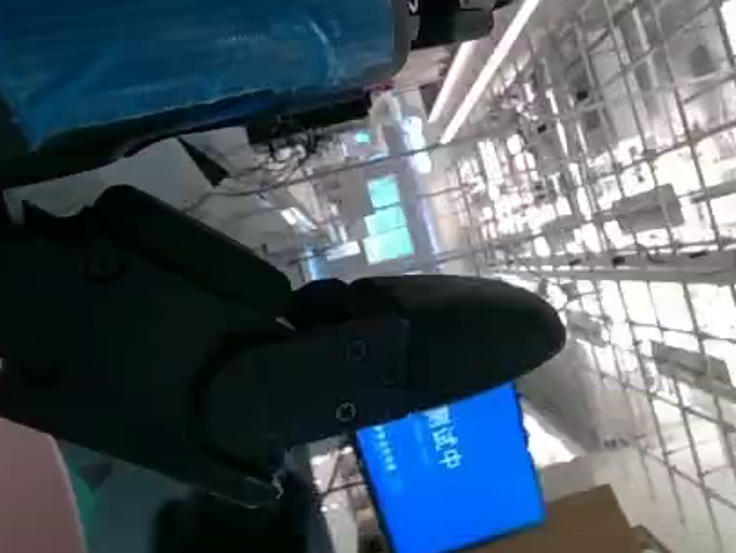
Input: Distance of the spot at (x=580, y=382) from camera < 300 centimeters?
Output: no
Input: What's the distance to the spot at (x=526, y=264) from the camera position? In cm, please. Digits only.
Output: 622.6
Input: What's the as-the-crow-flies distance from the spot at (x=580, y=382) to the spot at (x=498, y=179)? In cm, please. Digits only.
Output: 189.4
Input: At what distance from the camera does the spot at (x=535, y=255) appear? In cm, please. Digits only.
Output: 629.9
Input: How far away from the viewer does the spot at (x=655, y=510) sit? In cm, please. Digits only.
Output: 528.3
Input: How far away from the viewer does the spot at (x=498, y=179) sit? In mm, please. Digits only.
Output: 6256
